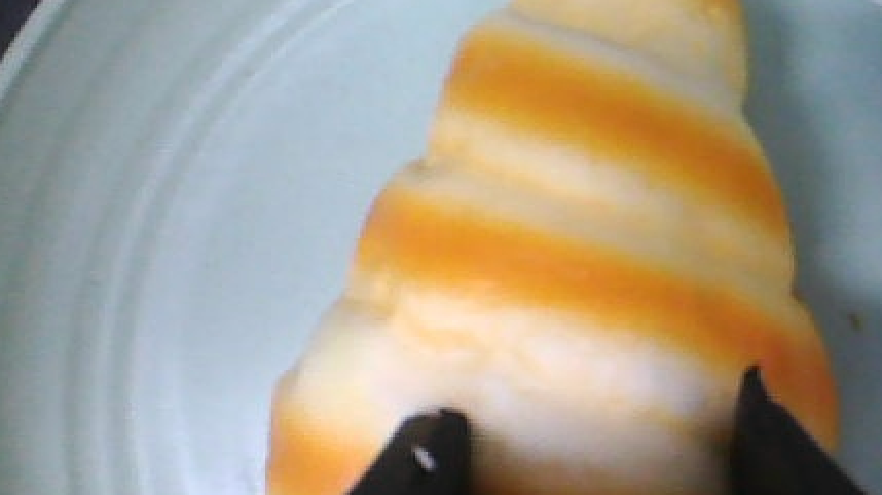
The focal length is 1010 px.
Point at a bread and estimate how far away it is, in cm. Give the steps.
Position in the image: (572, 278)
Endpoints: (355, 256), (832, 385)
Apparent span = sqrt((832 - 355)**2 + (385 - 256)**2) = 494 px
True span ~ 6.3 cm
Depth = focal length * true span / apparent span = 1010 * 6.3 / 494 = 12.9 cm
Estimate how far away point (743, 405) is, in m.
0.11
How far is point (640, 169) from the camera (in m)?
0.13
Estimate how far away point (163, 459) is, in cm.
16.7
